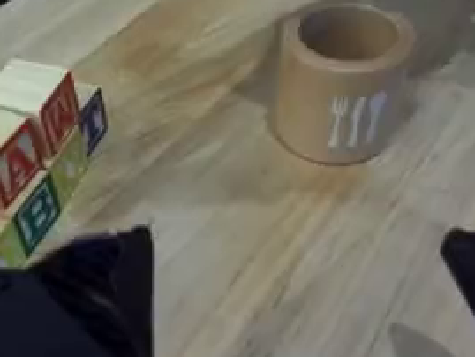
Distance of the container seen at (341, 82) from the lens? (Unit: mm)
279

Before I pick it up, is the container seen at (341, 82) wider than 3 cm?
yes

